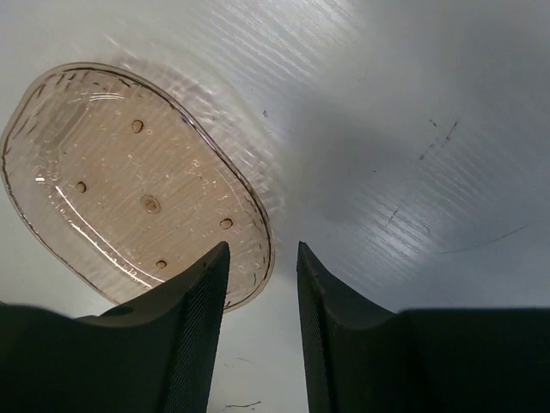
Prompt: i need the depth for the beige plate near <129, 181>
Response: 184 mm

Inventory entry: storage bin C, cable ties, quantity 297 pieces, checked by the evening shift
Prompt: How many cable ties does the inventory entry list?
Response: 297 pieces

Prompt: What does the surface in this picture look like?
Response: It is a pale grey, slightly shiny surface with some dark scratches and marks.

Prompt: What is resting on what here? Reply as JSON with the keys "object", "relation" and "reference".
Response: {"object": "clear, brownish oval dish", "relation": "on", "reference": "pale grey surface"}

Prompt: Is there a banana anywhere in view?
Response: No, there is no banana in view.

